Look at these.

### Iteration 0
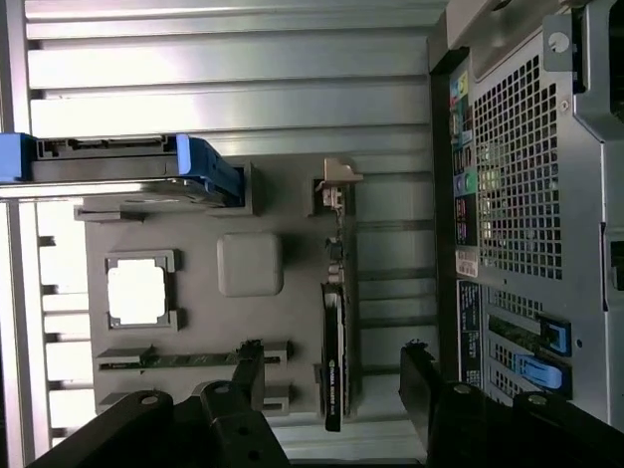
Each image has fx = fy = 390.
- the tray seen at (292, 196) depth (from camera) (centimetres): 31.6
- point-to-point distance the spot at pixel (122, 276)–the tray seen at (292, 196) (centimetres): 14.5
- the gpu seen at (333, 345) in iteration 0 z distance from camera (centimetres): 24.3

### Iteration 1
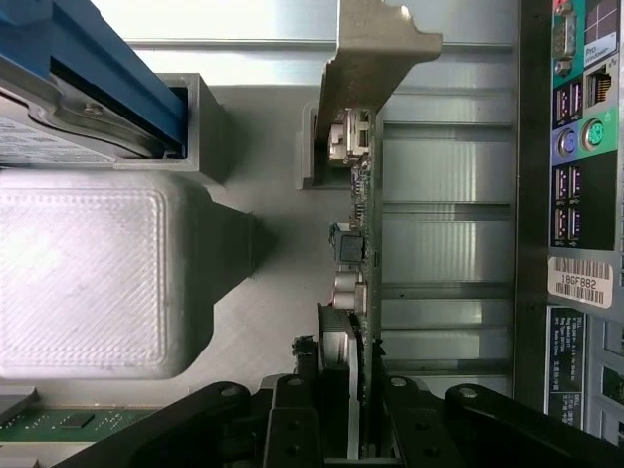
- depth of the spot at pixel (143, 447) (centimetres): 7.7

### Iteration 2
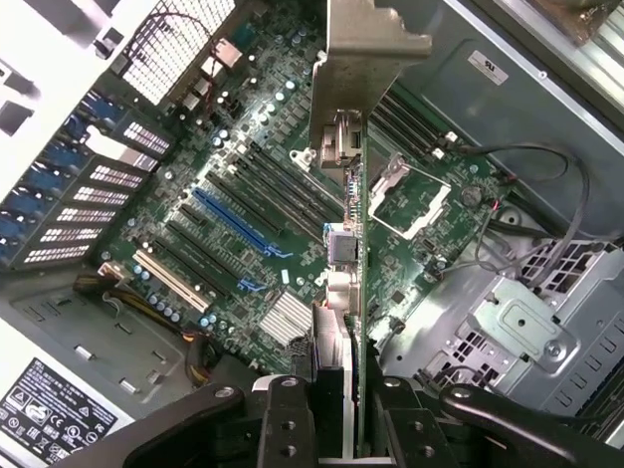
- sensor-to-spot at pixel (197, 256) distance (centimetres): 38.4

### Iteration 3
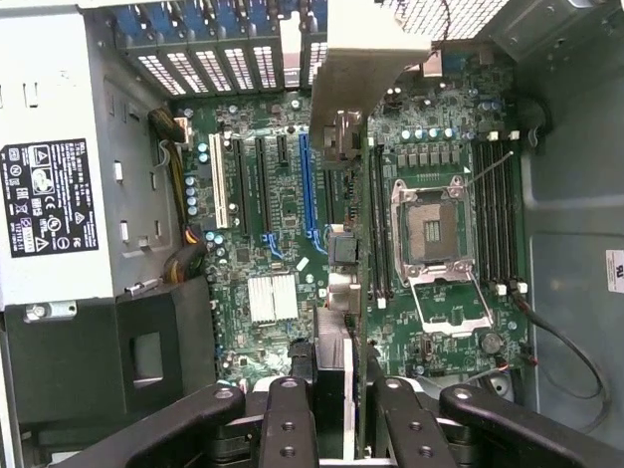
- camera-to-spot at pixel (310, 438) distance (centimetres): 7.9
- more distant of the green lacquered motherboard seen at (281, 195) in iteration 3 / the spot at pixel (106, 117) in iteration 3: green lacquered motherboard seen at (281, 195) in iteration 3

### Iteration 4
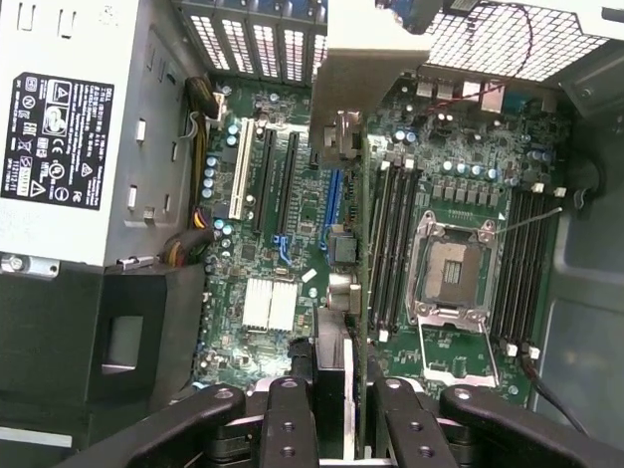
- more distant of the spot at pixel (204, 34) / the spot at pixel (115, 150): spot at pixel (204, 34)
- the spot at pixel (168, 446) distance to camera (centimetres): 8.3
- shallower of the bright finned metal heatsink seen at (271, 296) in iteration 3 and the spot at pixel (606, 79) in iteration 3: spot at pixel (606, 79) in iteration 3
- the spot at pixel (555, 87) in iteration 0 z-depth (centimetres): 18.0
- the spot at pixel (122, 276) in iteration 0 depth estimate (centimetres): 29.8
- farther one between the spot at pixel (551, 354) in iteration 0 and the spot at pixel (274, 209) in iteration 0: spot at pixel (274, 209) in iteration 0
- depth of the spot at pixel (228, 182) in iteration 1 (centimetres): 19.0
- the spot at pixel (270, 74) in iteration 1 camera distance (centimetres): 19.4
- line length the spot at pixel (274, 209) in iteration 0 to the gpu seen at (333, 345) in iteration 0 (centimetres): 12.4
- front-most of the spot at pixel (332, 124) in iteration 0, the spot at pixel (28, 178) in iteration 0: spot at pixel (28, 178) in iteration 0
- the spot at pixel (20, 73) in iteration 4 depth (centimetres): 19.7
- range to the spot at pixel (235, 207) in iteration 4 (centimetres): 33.2
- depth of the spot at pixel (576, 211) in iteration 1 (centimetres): 16.4
